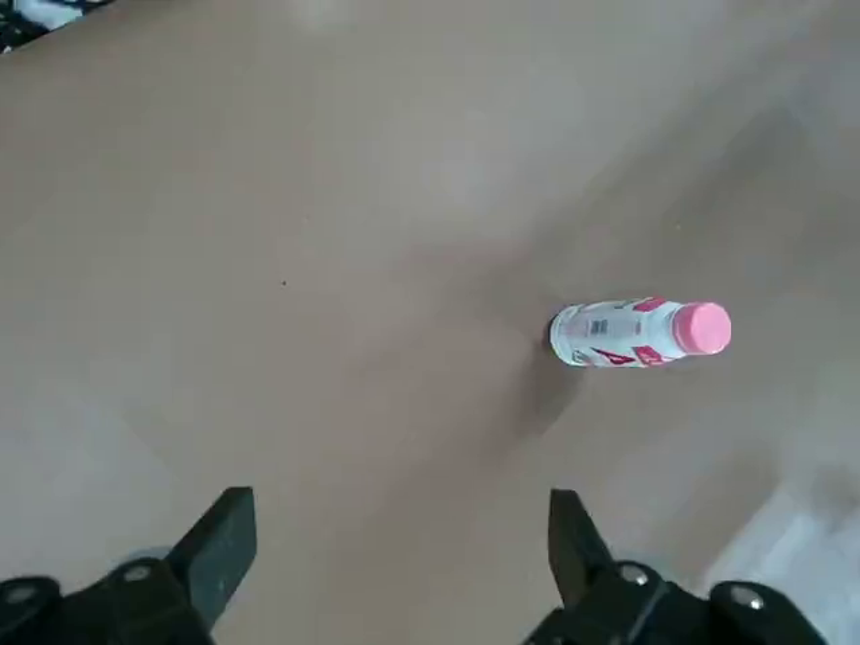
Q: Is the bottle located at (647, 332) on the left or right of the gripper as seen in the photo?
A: Right
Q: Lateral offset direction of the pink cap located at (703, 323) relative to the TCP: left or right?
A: Right
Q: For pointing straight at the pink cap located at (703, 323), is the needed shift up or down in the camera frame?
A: Up
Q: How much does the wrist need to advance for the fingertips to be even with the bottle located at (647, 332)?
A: About 11.2 in
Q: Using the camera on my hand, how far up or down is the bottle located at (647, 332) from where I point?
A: Up by 0.5 in
